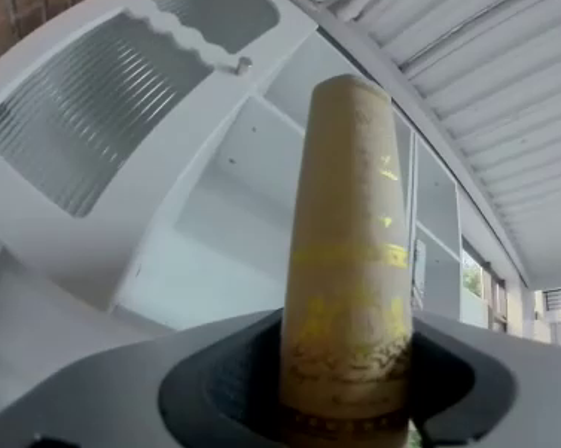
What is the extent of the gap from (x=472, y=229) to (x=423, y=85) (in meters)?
1.721

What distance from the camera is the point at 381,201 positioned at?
0.085 m

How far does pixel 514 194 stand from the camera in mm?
1536

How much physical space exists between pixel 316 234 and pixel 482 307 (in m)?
3.357

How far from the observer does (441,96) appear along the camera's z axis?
3.908 feet

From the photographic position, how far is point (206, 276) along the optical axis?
45.8cm

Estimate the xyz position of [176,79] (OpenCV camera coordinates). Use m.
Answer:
(-0.139, -0.176, 0.249)

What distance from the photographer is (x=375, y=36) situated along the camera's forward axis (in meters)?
1.062

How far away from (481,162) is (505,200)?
2.271 feet

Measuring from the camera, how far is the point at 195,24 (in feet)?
0.881

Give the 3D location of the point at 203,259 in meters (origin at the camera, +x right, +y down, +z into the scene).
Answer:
(-0.158, 0.073, 0.463)

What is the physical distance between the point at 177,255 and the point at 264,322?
0.390 metres

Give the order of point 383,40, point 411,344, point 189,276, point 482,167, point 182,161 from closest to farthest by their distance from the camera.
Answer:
1. point 411,344
2. point 182,161
3. point 189,276
4. point 383,40
5. point 482,167

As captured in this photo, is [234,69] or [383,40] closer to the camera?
[234,69]

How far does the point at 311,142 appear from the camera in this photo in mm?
102

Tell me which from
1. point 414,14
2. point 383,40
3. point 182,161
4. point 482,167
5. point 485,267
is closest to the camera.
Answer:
point 182,161

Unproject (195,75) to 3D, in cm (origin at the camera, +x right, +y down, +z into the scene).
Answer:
(-11.9, -18.9, 25.9)

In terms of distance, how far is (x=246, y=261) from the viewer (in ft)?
1.652

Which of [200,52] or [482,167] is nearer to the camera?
[200,52]

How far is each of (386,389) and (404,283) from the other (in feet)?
0.136

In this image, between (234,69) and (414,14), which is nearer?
(234,69)

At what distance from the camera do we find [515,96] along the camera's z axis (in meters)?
0.872

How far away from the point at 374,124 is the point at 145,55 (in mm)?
313
